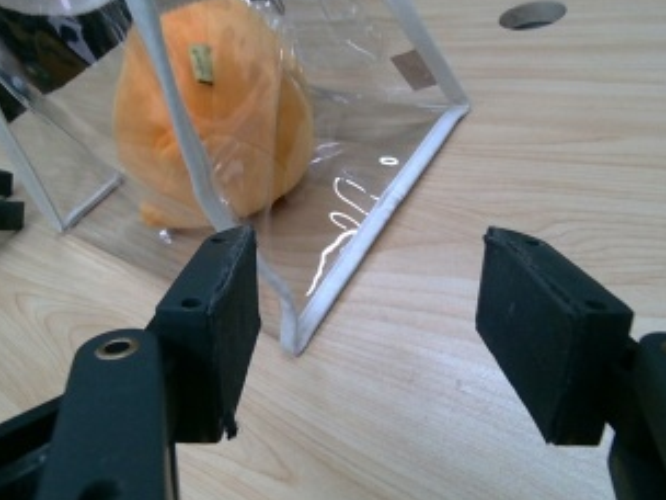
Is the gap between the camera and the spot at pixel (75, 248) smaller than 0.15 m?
no
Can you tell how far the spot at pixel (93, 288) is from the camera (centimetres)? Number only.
30
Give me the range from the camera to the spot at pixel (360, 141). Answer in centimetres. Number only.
32
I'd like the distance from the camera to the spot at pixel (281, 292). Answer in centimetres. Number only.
21
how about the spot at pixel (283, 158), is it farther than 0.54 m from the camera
no
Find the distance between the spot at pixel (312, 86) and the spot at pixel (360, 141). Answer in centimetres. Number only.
10
